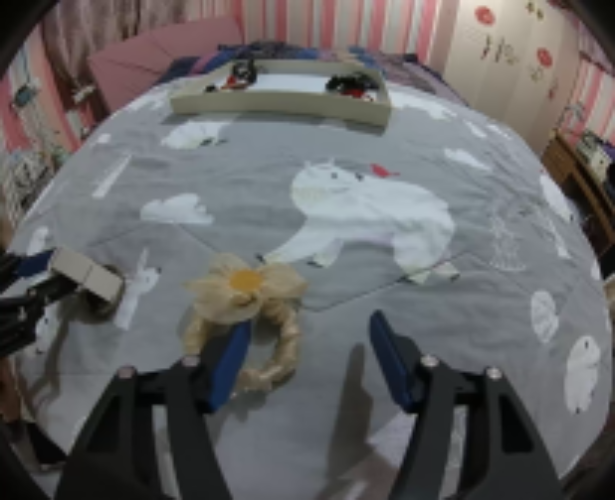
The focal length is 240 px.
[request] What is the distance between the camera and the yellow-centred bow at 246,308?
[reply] 11.5 cm
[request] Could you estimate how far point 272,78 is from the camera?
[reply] 38.5 cm
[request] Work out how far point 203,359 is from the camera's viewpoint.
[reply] 7.3 cm
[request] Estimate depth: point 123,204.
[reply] 18.8 cm
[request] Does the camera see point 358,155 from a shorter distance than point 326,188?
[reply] No
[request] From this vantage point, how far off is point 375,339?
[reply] 10.2 cm
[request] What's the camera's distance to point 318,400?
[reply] 11.3 cm
